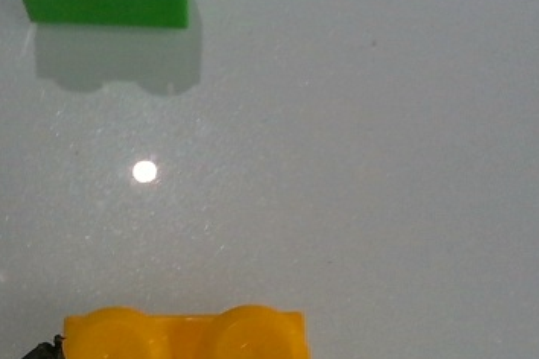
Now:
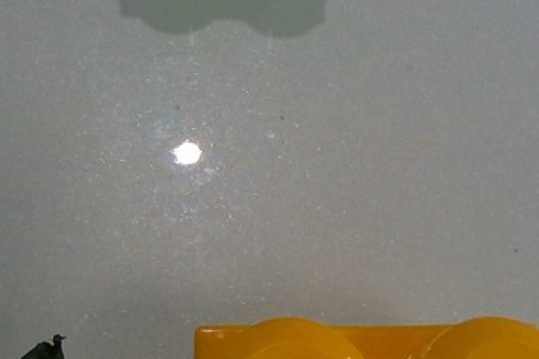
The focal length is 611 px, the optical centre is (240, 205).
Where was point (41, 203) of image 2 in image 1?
out of view
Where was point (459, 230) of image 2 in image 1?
[290, 248]
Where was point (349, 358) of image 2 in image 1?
[150, 331]
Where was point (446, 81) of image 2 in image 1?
[291, 132]
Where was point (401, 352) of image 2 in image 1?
[194, 329]
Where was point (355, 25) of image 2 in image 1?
[223, 86]
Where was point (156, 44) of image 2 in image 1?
[62, 101]
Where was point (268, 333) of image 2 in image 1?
[99, 316]
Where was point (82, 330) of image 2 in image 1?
out of view
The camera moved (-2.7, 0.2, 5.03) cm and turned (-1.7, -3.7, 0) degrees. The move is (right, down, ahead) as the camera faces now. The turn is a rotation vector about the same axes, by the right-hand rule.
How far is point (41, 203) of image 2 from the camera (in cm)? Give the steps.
Same point in image 1: out of view, so can't triangulate
Estimated depth: about 16.4 cm
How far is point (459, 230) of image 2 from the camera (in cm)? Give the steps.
Same point in image 1: (290, 248)
Lens distortion: small
Corrected for the turn = (290, 248) rotated by (1.7, 3.7, 0) degrees = (330, 230)
Shift in x = 330 - 459 = -129 px
Pixels from centre = 330 - 240 = 90 px
Depth = (focal length * move right - pixels from centre * move ahead) / shift = (611 * (-2.7) - 90 * 5.03) / (-129) = (-1649.7 - 452.7) / (-129) = -2102.4 / (-129) = 16.3 cm
